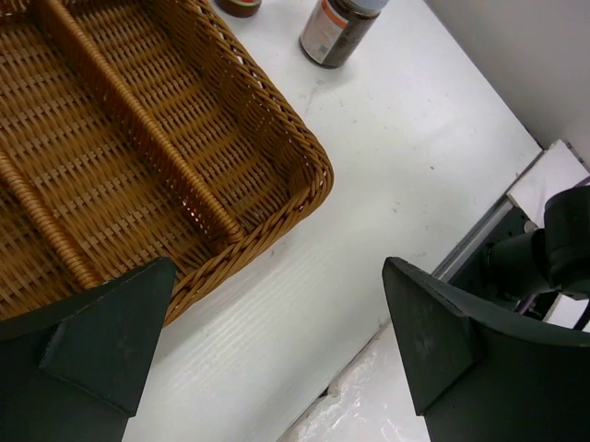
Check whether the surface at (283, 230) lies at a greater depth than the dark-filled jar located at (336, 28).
no

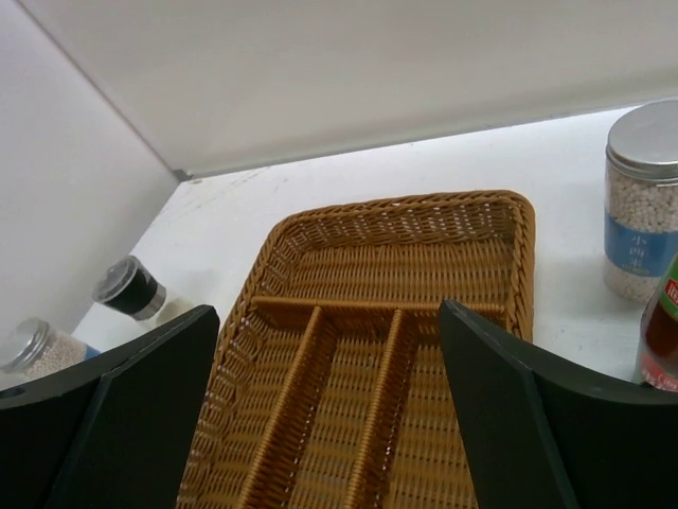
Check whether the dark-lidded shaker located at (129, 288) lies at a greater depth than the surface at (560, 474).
yes

